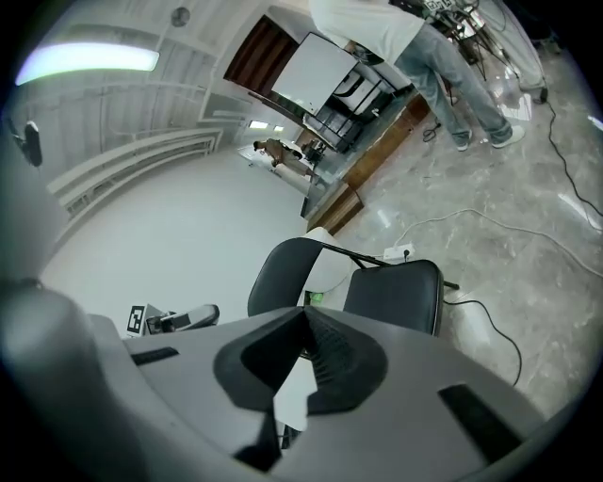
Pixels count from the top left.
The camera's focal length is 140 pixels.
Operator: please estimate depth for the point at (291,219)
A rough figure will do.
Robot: About 240 centimetres
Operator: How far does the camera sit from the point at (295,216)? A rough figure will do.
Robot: About 254 centimetres
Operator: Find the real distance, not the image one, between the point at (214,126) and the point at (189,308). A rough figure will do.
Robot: About 306 centimetres
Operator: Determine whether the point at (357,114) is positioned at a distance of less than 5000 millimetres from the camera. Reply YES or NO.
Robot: YES
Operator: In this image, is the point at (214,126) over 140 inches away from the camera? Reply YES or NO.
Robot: NO
